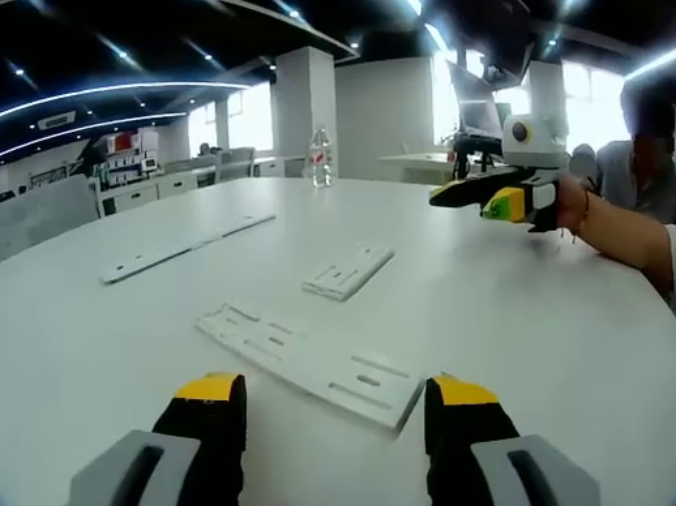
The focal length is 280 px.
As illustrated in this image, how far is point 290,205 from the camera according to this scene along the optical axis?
0.550m

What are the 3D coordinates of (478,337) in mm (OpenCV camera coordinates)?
(90, 54, 155)

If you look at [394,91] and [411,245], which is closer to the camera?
[411,245]

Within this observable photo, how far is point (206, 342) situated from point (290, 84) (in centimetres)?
469.5

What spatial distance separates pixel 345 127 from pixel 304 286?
17.437 feet

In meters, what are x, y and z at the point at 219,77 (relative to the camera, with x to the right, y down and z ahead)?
(-2.283, -3.418, 4.225)

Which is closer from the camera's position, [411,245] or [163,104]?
[411,245]

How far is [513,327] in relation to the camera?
157mm

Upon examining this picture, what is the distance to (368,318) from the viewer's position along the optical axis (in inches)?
7.30

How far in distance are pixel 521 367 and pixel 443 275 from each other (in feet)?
0.404

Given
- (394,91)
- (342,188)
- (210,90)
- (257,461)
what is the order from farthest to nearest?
(210,90)
(394,91)
(342,188)
(257,461)

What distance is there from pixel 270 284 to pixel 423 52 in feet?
16.998

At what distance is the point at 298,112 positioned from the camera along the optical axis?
397.5 centimetres

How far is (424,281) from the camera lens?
0.232 metres

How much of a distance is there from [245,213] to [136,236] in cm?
21.8

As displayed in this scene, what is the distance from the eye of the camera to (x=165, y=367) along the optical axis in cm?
13.5

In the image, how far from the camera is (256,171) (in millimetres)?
2759

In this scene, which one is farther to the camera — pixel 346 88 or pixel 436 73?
pixel 346 88

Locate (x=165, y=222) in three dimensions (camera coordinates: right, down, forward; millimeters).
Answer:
(-348, -61, 476)

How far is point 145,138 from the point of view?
4720mm

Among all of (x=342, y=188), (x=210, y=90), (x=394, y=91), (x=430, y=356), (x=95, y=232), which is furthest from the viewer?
(x=210, y=90)

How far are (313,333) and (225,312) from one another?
0.074 metres

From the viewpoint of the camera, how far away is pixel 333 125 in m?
4.255
